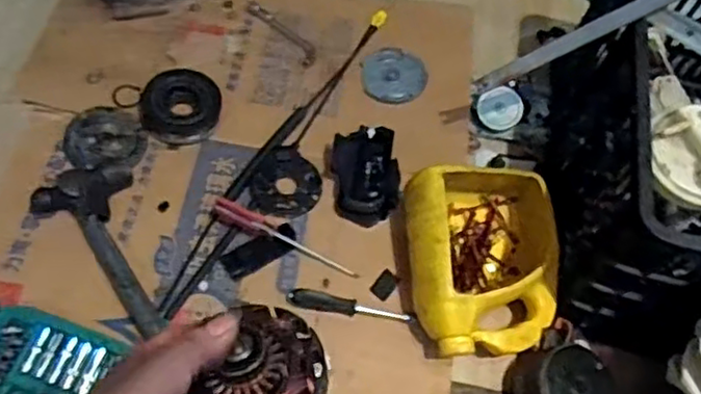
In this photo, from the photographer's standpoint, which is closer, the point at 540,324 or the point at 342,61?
the point at 540,324

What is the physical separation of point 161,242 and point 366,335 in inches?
11.14

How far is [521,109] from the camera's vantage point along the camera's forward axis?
1032mm

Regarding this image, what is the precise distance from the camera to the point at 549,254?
861 millimetres

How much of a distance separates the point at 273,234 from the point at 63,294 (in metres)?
0.259

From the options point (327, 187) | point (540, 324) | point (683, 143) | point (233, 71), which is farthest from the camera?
point (233, 71)

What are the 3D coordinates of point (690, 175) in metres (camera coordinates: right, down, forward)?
(0.358, -0.023, 0.737)

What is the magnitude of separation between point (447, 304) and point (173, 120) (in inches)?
18.14

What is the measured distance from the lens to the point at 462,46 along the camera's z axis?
1.087 m

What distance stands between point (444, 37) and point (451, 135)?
0.173m

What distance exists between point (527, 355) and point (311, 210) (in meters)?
0.326

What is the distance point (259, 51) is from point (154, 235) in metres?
0.348

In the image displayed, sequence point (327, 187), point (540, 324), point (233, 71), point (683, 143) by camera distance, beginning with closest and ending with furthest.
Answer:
point (683, 143)
point (540, 324)
point (327, 187)
point (233, 71)

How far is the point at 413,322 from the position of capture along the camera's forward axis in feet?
2.821

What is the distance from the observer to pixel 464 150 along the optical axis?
1.019m

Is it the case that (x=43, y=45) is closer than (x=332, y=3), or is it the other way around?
(x=43, y=45)

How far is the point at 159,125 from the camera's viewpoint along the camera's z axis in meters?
0.967

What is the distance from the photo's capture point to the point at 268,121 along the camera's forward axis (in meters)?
1.000

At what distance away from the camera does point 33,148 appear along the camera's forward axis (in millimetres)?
923

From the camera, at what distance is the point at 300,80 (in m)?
1.052

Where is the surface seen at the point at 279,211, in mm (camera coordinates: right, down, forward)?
(-93, 19, 912)

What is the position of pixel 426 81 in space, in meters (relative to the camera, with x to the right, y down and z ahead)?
(0.115, -0.174, 1.053)

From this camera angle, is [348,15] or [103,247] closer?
[103,247]
